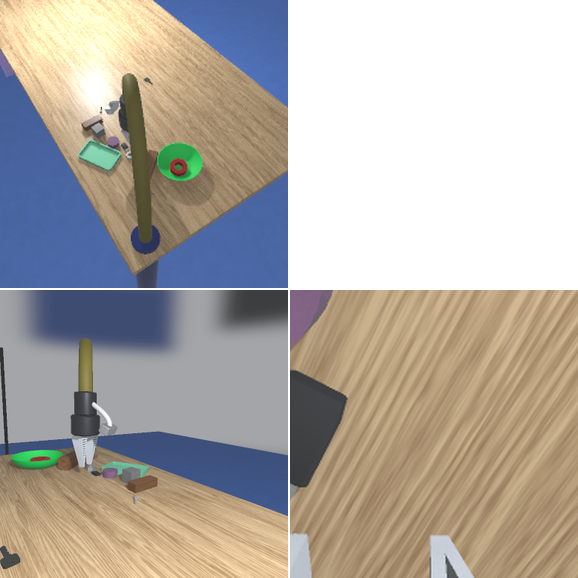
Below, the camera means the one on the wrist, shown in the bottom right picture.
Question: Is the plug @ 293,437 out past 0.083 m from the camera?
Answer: Yes.

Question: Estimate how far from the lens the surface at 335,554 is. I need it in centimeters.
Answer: Approximately 16.5 cm.

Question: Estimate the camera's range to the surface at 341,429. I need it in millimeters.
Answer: Approximately 148 mm.

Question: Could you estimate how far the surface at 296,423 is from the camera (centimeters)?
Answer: Approximately 13.9 cm.

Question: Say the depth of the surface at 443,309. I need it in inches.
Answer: Approximately 5.3 in.

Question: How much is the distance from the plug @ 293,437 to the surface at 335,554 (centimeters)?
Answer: Approximately 4.5 cm.

